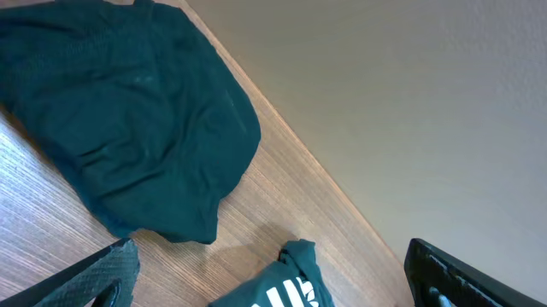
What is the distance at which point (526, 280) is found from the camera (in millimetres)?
628

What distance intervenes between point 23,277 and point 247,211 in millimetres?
308

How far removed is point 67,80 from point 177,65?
12.5 cm

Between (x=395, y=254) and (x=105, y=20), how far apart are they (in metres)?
0.857

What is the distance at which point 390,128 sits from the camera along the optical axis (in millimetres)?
524

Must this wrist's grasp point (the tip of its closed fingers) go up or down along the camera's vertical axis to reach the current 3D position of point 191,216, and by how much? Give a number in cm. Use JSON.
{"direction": "down", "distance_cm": 4.3}

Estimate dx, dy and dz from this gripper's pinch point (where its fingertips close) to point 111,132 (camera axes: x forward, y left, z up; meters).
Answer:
(0.191, 0.168, 0.056)

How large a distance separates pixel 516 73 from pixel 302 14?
0.319 metres

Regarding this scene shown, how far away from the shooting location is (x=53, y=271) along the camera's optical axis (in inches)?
12.33

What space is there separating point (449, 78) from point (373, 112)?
5.26 inches

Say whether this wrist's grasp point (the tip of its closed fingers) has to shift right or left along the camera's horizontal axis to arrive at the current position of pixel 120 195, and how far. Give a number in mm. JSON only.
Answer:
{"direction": "left", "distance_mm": 164}

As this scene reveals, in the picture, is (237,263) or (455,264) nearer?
(455,264)

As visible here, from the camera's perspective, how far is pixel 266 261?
0.507 metres

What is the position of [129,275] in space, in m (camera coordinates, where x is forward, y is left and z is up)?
(0.090, 0.047, -0.040)

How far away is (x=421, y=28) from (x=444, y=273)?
16.30 inches

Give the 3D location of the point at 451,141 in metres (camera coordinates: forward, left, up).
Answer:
(0.485, -0.314, 0.021)

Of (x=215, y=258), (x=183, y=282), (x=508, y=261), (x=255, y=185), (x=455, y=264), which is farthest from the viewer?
(x=508, y=261)

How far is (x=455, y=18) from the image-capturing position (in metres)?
0.364

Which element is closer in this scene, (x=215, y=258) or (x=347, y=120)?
(x=215, y=258)

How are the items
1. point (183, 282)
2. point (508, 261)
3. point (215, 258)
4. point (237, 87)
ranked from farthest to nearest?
1. point (508, 261)
2. point (237, 87)
3. point (215, 258)
4. point (183, 282)

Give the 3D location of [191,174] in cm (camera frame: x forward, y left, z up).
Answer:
(35.8, 10.7, -2.6)

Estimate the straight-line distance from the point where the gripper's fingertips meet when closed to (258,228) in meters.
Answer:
0.432

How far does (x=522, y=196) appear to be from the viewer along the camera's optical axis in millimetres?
493

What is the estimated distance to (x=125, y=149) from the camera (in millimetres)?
295

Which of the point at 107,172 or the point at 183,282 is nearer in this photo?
the point at 107,172

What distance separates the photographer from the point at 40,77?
0.872ft

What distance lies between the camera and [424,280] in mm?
84
